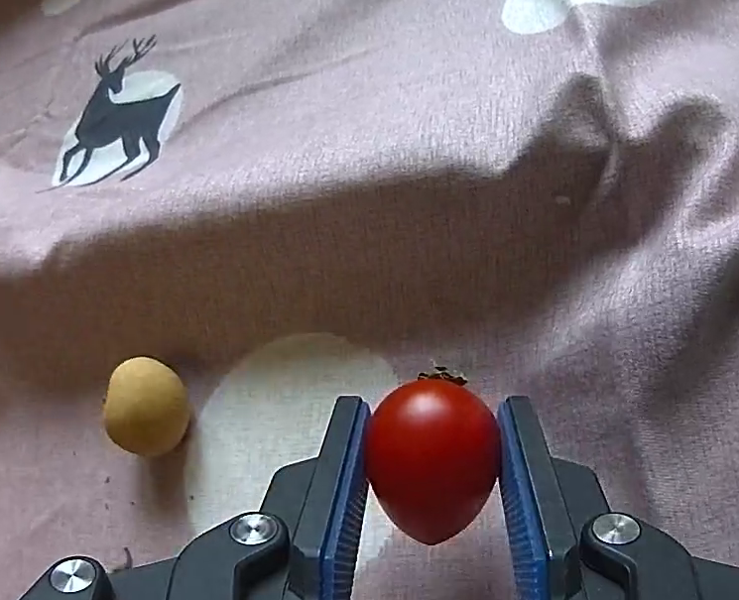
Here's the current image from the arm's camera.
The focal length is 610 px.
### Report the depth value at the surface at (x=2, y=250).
The camera is 0.181m from the surface at (x=2, y=250).

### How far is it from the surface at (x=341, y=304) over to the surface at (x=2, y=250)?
I get 0.121m.

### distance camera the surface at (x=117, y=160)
Roughly 0.229m from the viewpoint.

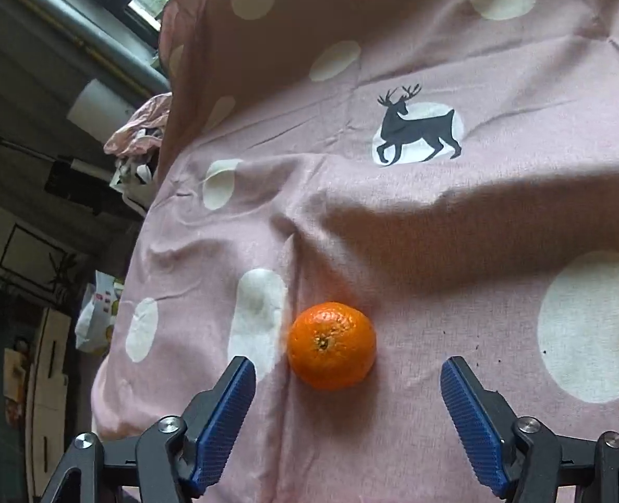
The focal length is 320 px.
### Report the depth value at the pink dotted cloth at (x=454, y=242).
The camera is 0.139m from the pink dotted cloth at (x=454, y=242).

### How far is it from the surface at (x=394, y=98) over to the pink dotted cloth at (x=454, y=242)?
I get 0.150m.

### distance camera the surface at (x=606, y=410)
Roughly 0.076m from the viewpoint.

